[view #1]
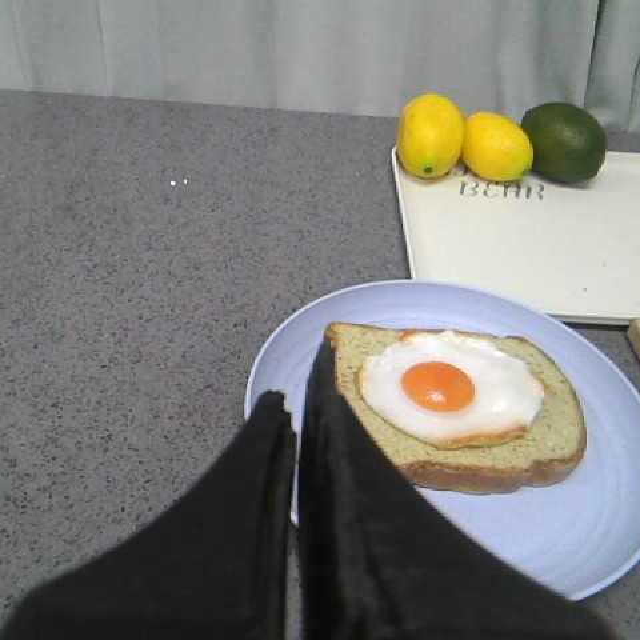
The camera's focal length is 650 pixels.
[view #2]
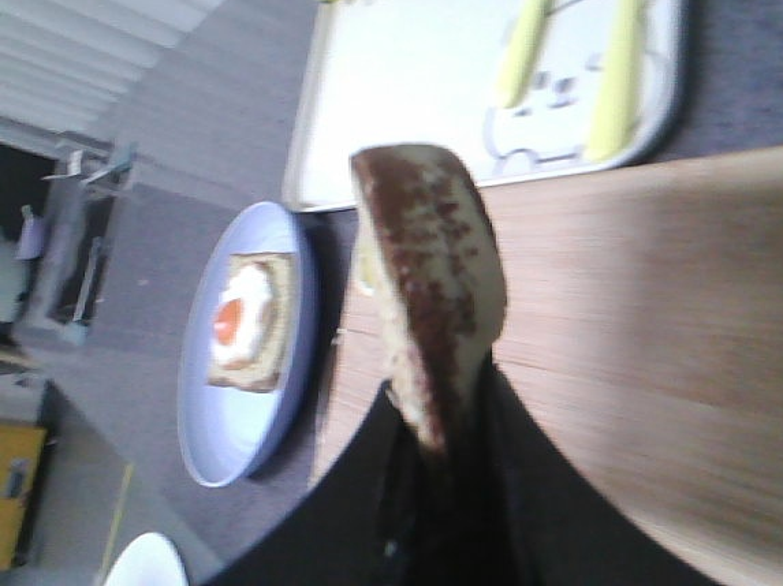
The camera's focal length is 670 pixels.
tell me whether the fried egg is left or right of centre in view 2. left
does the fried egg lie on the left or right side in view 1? right
